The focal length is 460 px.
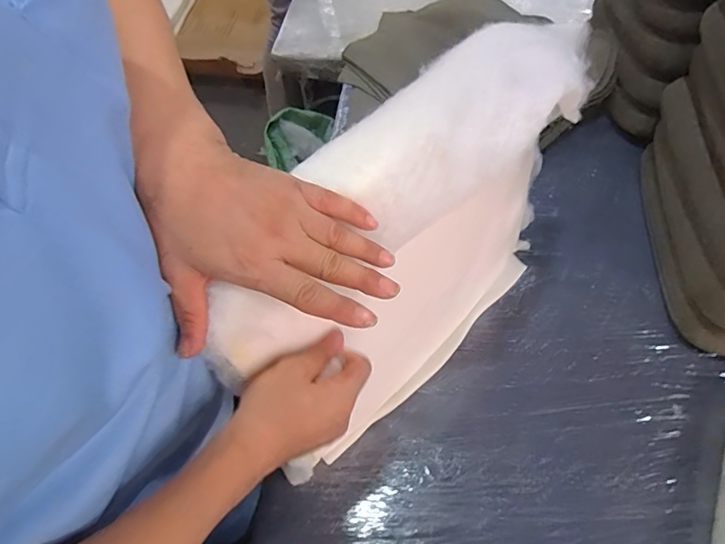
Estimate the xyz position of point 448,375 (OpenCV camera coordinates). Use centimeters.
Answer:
(13.2, 15.7, 68.3)

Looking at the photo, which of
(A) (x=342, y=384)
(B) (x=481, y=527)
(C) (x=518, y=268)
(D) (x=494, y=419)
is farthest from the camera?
(C) (x=518, y=268)

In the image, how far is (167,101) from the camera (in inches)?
12.43

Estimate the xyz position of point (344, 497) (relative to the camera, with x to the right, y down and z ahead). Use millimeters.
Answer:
(-21, 293, 597)

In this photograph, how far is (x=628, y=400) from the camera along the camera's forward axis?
2.072ft

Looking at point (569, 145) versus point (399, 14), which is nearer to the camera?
point (569, 145)

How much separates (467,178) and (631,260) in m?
0.55

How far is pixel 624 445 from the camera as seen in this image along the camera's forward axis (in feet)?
1.97

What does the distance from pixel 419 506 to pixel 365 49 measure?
0.97 metres

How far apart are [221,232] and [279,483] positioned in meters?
0.44

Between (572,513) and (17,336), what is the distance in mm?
612

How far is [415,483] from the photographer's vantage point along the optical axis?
0.60 metres

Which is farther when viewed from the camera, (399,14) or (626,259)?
(399,14)

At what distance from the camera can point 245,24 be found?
7.385 ft

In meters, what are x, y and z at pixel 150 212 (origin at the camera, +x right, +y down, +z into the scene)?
(-0.134, -0.038, 0.304)

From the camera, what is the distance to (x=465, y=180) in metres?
0.36

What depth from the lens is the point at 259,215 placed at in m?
0.32

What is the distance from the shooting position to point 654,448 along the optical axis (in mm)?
598

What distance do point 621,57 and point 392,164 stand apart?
0.81 meters

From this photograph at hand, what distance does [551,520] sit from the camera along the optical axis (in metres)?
0.56

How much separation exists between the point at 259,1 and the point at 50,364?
2.50 metres

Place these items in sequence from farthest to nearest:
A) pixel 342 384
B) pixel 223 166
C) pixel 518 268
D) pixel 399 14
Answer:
pixel 399 14, pixel 518 268, pixel 342 384, pixel 223 166

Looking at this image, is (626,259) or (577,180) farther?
(577,180)
